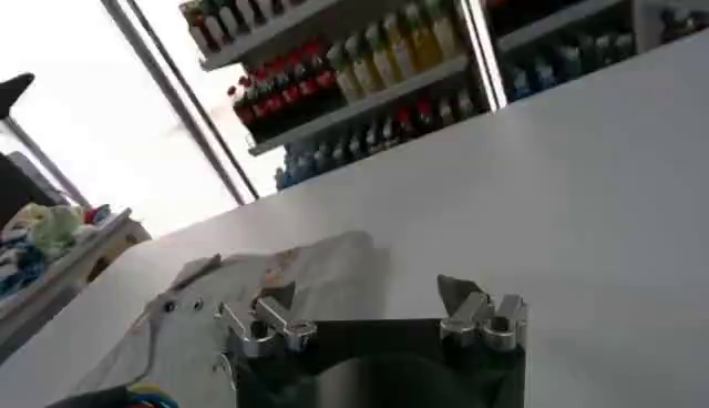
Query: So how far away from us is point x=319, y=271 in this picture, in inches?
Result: Maybe 15.2 inches.
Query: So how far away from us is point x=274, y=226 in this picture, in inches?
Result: Maybe 21.8 inches.
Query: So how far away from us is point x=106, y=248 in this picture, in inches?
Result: Maybe 47.4 inches.
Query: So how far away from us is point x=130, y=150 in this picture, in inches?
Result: Maybe 93.3 inches.
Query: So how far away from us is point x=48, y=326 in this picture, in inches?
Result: Maybe 25.2 inches.
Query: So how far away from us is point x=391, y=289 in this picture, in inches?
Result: Maybe 12.6 inches.
